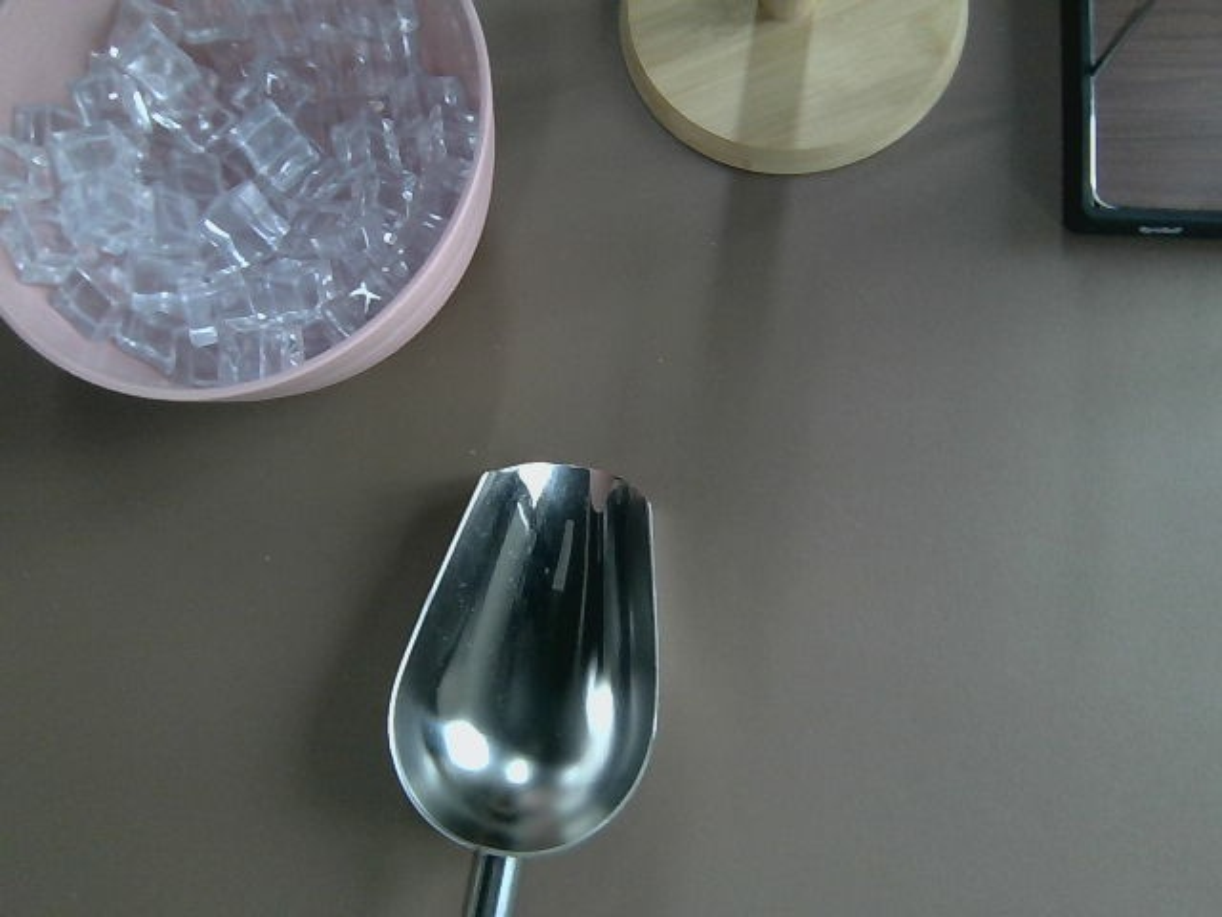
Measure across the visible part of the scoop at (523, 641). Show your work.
Actual size ≈ 14.3 cm
Opposite edges: (523, 465), (523, 856)
Size in the image = 856 − 465 = 391 px
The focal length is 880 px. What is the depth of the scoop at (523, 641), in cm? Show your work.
Depth = focal length × actual size ÷ size in the image = 880 × 14.3 ÷ 391 = 32.2 cm
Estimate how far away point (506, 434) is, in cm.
37.3
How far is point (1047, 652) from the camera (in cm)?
33.8
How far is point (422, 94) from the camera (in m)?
0.35
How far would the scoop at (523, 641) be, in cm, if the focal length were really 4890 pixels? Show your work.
Depth = focal length × actual size ÷ size in the image = 4890 × 14.3 ÷ 391 = 178.8 cm
